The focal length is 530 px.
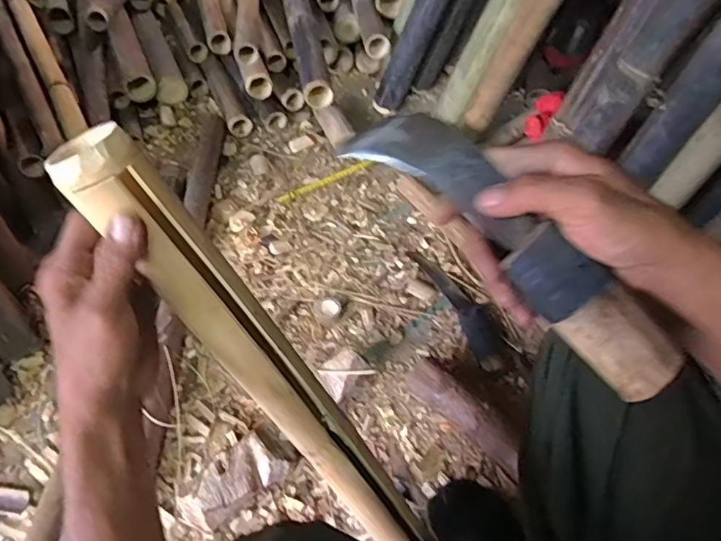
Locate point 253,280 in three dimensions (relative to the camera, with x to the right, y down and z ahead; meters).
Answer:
(-0.202, 0.019, 1.004)

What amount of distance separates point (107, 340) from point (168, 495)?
21.59 inches

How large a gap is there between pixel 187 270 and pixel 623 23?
77.7cm

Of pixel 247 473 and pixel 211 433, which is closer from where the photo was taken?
pixel 247 473

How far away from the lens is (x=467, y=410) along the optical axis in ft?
2.523

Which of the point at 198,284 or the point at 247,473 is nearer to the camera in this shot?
the point at 198,284

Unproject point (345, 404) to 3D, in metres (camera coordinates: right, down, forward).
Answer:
(-0.024, 0.211, 0.837)

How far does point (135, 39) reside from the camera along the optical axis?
1.377m

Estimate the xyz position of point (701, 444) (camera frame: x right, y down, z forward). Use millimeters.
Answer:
(270, 138, 416)

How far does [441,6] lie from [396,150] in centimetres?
89.6

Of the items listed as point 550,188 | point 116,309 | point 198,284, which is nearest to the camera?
point 550,188

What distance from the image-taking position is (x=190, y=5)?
146.2cm

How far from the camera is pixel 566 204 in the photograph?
11.83 inches

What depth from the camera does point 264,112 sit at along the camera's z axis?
4.151 ft

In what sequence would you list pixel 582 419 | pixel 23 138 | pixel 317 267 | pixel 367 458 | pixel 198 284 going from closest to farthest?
pixel 198 284 < pixel 582 419 < pixel 367 458 < pixel 317 267 < pixel 23 138

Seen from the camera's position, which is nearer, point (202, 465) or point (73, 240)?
point (73, 240)

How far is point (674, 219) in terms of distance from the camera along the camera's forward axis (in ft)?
0.991

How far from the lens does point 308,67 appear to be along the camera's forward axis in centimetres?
110.7

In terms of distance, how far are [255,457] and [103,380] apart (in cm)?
47.2

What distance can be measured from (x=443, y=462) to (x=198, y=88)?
1.083m

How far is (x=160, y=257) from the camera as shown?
0.370 meters

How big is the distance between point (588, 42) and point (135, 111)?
41.87 inches

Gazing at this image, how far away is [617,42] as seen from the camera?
0.815m
